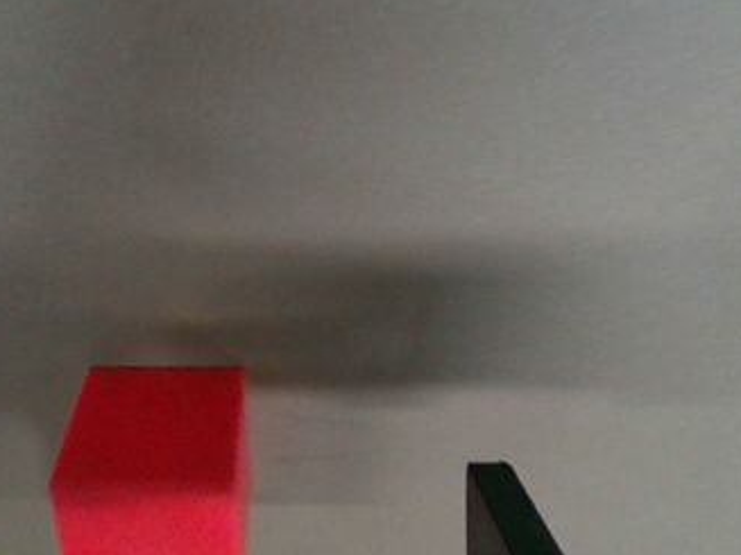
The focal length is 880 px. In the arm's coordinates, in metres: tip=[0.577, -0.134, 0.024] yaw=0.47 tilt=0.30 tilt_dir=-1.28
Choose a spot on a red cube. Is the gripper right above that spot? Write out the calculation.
Red cube: pixel (155, 524)
Going straight down, the gripper lands at: (211, 474)
Gap right in the picture ≈ -0.010 m
Gap up in the picture ≈ -0.008 m
Picture right, in the arm's axes = (cos(yaw), sin(yaw)) = (cos(0.47), sin(0.47)) = (0.892, 0.453)
Picture up, in the arm's axes = (-sin(yaw), cos(yaw)) = (-0.453, 0.892)
Move = gap right * picture right + gap up * picture up = -0.010 * (0.892, 0.453) + (-0.008) * (-0.453, 0.892) = (-0.005, -0.012) m
Target = tip + move = (0.577, -0.134) + (-0.005, -0.012) = (0.572, -0.146) m
Length of the move = sqrt((-0.005)^2 + (-0.012)^2) = 0.013 m
Lined up (within 0.02 m)? 0.013 < 0.02, so yes
